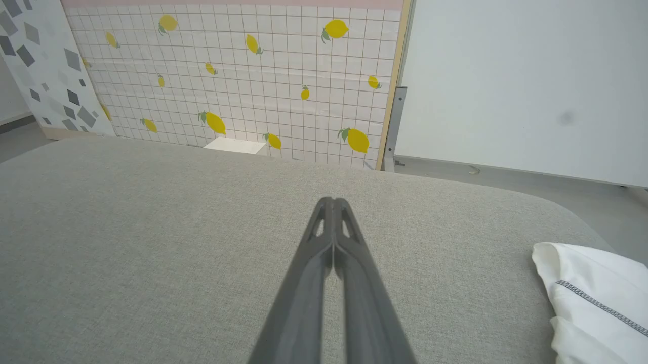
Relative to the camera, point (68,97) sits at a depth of 113 cm.
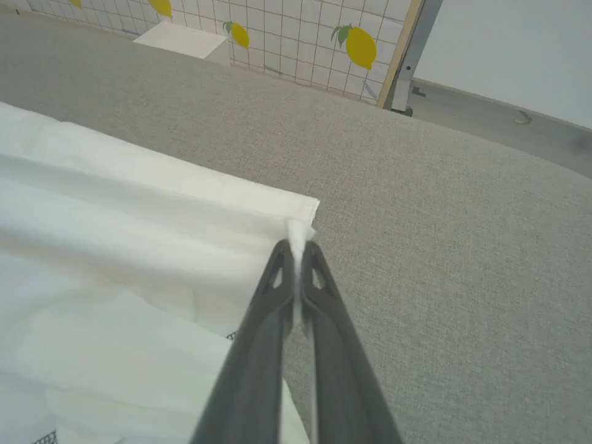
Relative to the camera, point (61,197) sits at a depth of 20 cm.
